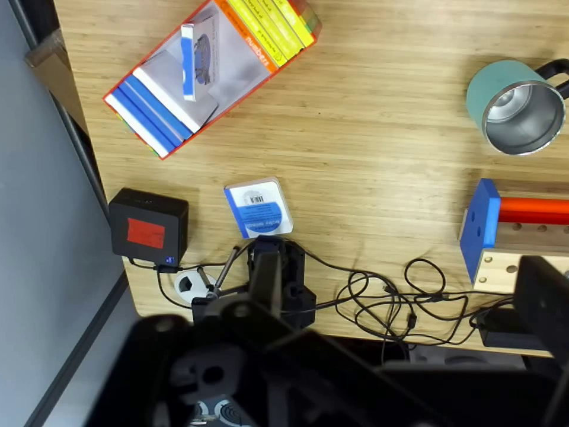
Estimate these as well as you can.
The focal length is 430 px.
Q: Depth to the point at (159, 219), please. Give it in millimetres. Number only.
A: 747
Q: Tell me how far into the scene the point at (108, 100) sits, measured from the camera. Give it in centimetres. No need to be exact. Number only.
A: 59
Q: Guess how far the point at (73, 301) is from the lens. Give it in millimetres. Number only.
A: 1436
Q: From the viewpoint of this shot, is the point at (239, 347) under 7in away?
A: Yes.
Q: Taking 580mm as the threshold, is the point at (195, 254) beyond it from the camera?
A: Yes.
